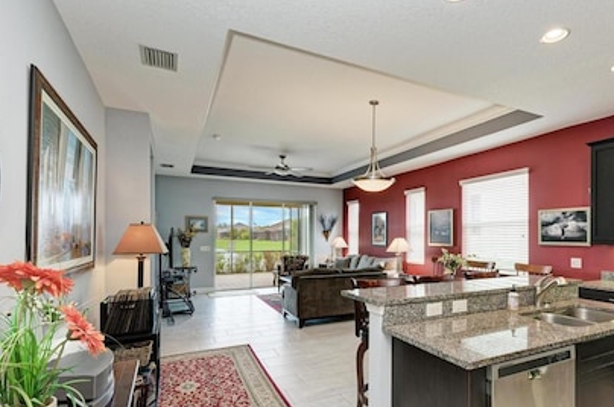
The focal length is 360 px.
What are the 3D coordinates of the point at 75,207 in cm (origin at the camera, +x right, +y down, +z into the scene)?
(-159, 5, 286)

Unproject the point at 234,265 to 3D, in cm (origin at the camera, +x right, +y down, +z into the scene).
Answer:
(-176, 168, 975)

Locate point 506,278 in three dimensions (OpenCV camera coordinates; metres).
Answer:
(1.73, 0.65, 2.77)

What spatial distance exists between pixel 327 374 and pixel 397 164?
441cm

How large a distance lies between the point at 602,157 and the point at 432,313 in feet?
10.2

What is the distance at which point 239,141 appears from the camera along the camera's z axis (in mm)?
6811

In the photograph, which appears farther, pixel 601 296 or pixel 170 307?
pixel 170 307

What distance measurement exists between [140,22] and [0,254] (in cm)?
165

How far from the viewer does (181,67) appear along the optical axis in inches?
127

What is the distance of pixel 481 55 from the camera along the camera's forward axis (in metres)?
2.64

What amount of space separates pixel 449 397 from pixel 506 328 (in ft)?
1.96

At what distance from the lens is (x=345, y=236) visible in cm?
1024

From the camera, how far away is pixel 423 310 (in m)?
2.04

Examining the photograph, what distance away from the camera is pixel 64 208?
2.59 meters

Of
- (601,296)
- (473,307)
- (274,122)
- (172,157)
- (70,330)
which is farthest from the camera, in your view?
(172,157)

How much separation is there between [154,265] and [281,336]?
2.13 metres

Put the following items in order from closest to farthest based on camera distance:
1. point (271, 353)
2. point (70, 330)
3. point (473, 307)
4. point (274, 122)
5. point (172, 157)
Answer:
point (70, 330) < point (473, 307) < point (271, 353) < point (274, 122) < point (172, 157)

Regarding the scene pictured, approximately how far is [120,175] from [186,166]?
321cm

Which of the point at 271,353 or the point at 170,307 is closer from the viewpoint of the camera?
the point at 271,353

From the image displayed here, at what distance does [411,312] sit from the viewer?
79.3 inches

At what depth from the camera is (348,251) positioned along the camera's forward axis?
32.8 ft

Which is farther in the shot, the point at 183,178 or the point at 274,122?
the point at 183,178

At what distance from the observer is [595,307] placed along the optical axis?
2.21 metres
